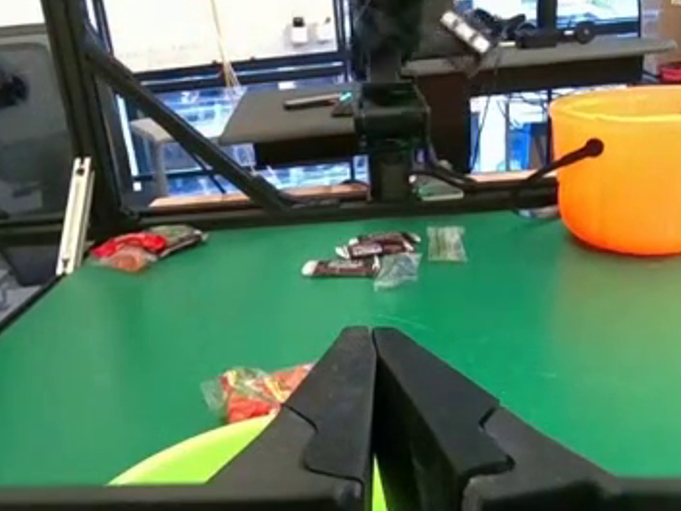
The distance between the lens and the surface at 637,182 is 54 centimeters.
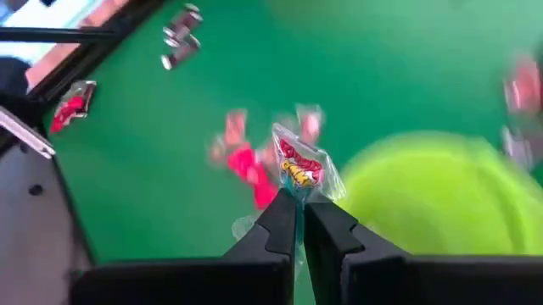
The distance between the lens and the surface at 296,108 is 38 centimeters.
